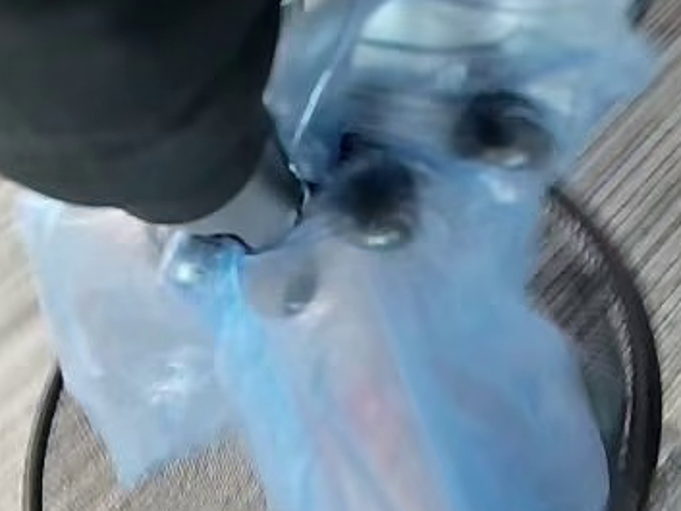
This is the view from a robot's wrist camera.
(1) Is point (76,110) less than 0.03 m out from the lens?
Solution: Nope.
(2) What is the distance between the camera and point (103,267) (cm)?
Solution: Roughly 16.9 cm.
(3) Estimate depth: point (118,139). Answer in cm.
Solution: About 6.9 cm from the camera.
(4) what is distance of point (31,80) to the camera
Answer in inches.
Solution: Roughly 2.2 in from the viewpoint.
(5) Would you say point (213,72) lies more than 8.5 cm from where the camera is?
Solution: Nope.
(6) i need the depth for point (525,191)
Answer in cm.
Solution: The camera is 13.5 cm from point (525,191).
